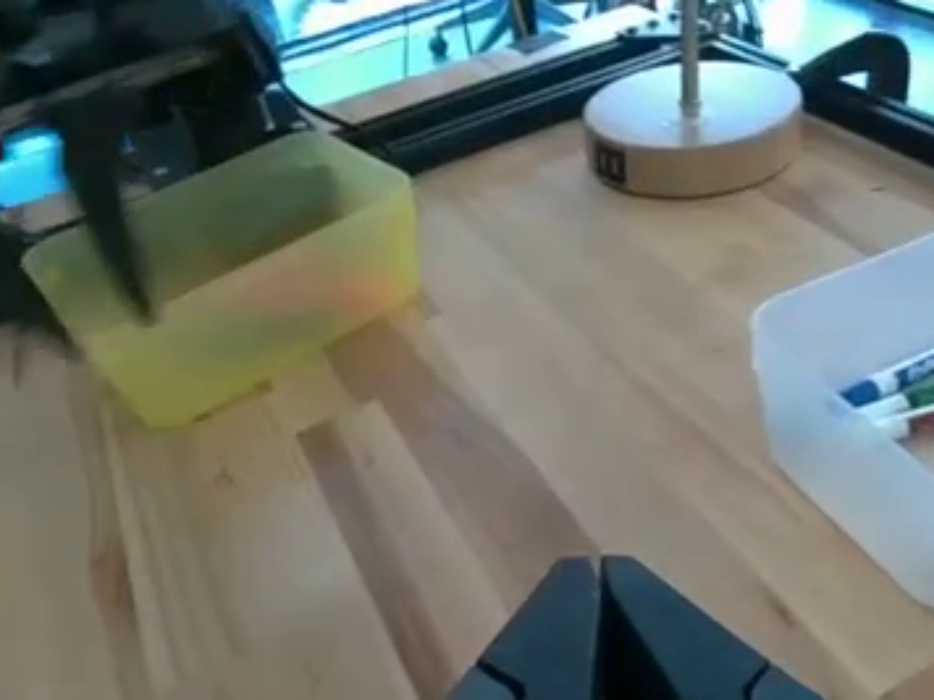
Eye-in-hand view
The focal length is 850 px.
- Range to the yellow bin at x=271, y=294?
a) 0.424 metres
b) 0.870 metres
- a) 0.424 metres
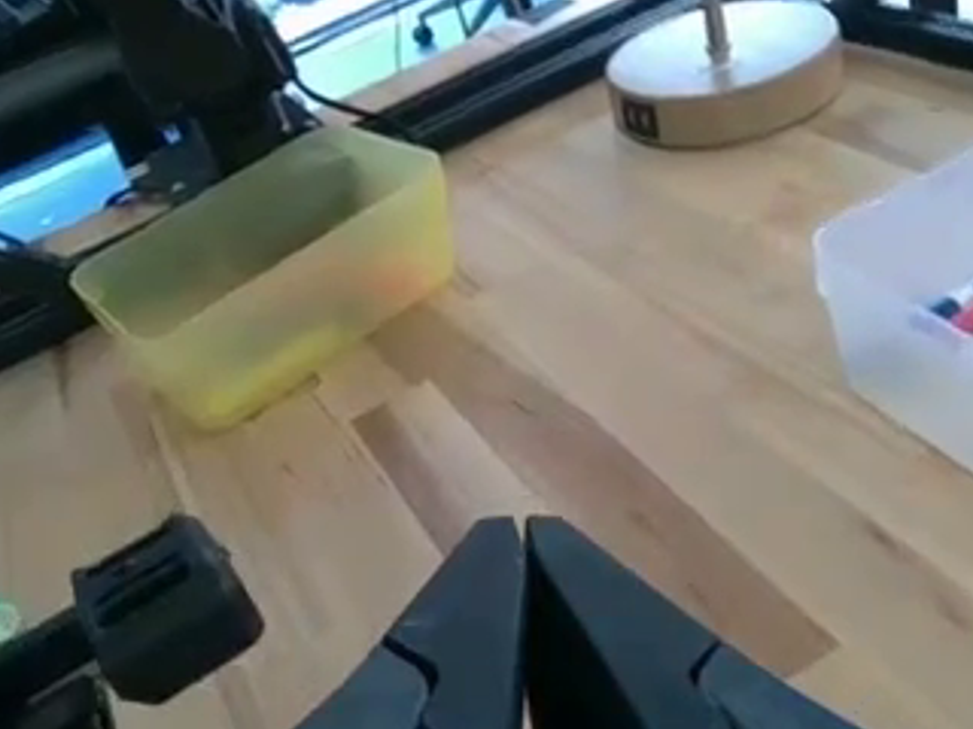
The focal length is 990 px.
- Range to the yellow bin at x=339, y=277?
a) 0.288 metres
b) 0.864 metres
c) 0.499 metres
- c) 0.499 metres
